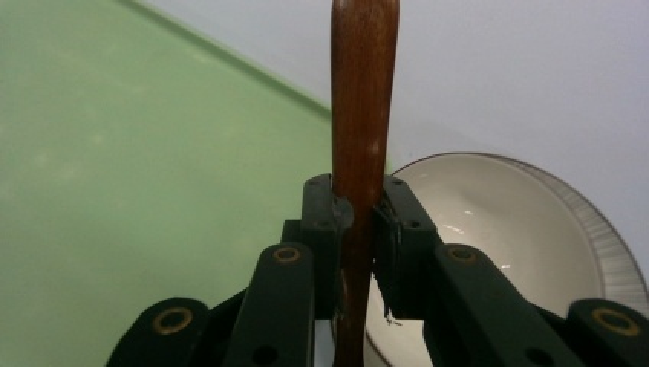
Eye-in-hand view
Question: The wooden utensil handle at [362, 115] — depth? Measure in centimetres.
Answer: 8

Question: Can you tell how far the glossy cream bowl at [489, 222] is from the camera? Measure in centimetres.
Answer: 21

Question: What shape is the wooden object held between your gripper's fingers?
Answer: It is long and slim, narrowing toward the bottom of the picture.

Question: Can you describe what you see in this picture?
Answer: My black gripper is holding a dark brown wooden handle upright, with a cream-white bowl to the right and a pale green surface to the left.

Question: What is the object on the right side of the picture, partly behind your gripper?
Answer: A cream-white bowl

